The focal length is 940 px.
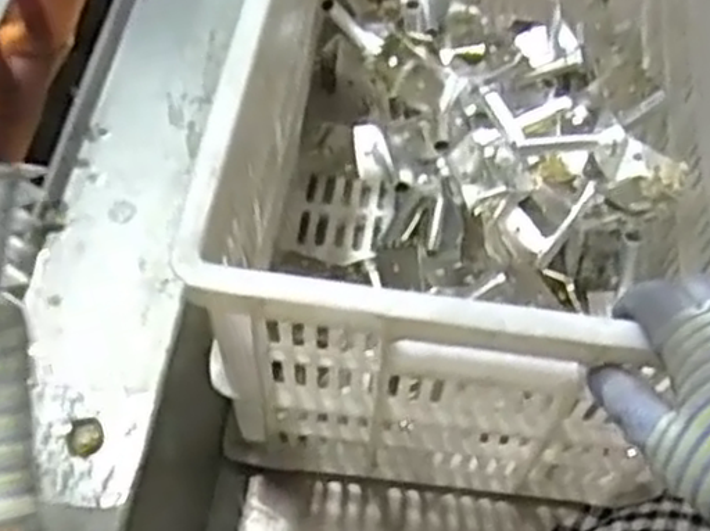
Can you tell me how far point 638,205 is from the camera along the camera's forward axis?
0.631 metres

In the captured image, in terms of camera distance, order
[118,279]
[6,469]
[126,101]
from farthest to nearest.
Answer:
1. [126,101]
2. [118,279]
3. [6,469]

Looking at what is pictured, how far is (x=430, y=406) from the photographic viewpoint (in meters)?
0.551

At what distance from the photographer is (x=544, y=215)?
0.666 meters

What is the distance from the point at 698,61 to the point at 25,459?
47.6cm

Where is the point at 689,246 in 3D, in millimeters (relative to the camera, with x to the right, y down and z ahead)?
(224, -13, 609)

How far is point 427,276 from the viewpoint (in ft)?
2.181

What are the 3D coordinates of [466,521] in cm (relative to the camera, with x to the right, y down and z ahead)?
(7.8, 17.6, 65.8)

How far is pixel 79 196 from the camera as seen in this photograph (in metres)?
0.568

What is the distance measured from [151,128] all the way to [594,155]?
307mm

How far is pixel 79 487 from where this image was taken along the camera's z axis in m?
0.485

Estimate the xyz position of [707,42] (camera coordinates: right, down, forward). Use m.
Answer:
(0.231, -0.146, 0.587)

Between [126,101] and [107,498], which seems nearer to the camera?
[107,498]

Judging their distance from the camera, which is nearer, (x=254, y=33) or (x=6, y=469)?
(x=6, y=469)

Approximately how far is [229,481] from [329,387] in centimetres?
14.2

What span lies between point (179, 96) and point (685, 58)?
0.350 meters

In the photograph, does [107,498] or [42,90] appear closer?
[107,498]

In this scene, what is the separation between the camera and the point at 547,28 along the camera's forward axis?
76.2 centimetres

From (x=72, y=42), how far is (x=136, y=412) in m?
0.249

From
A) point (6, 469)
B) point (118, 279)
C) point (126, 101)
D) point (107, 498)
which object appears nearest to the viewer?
point (6, 469)

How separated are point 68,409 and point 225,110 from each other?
17.4 centimetres

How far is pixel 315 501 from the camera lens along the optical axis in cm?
66.5

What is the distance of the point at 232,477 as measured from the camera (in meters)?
0.653
